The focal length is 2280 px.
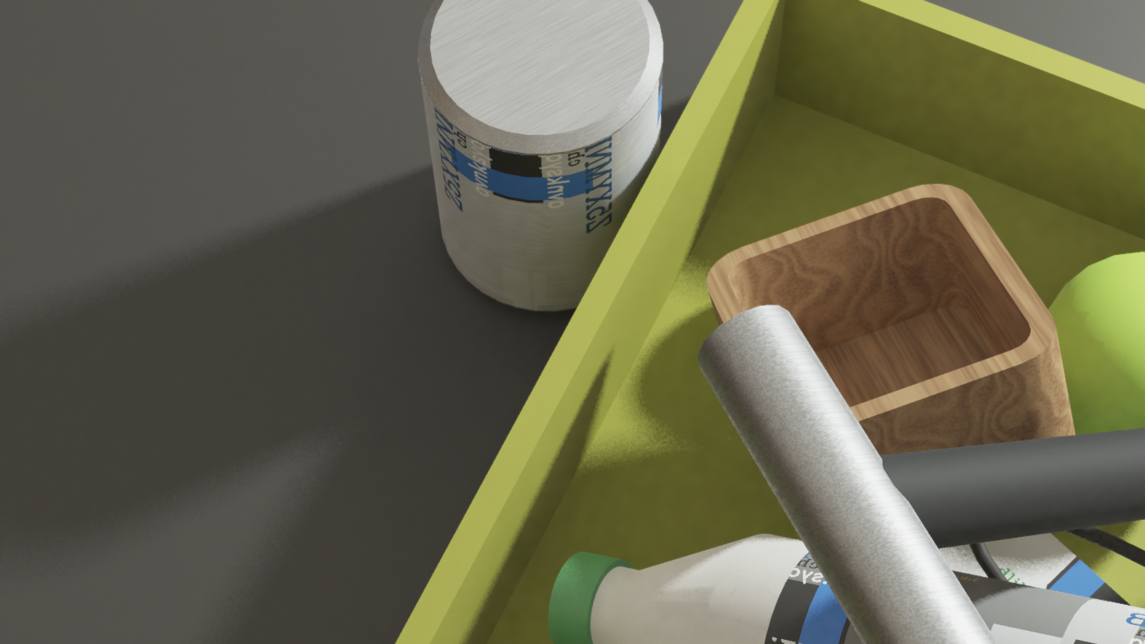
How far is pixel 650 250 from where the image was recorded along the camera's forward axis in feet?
2.312

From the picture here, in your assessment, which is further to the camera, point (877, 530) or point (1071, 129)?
point (1071, 129)

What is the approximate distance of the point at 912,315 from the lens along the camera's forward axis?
28.25 inches

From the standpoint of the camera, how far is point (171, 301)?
0.769m

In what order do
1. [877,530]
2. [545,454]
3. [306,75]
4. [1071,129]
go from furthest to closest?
1. [306,75]
2. [1071,129]
3. [545,454]
4. [877,530]

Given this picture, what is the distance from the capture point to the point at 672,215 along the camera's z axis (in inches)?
28.16

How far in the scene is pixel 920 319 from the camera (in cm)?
71.7

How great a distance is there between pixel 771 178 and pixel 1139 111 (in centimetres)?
13.1

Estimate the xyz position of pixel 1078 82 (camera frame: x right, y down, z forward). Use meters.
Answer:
(0.159, -0.075, 0.714)

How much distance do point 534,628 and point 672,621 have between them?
9.4cm

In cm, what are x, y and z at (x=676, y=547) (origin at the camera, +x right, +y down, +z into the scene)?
(3.3, 7.2, 72.3)

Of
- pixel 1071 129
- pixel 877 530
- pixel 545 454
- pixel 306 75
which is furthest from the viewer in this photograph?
pixel 306 75

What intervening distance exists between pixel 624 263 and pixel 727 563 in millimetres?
108

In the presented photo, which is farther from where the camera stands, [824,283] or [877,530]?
[824,283]

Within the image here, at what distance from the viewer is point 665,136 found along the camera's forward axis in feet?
2.610

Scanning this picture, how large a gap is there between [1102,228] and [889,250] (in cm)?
10.9

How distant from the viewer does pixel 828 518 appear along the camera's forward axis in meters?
0.542

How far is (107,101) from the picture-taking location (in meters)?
0.806

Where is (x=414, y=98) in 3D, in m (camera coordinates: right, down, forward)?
(-0.056, -0.079, 0.804)

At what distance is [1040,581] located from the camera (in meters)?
0.697

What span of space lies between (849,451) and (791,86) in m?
0.267

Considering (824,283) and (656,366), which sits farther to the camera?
(656,366)

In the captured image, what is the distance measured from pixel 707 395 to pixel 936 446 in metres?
0.129
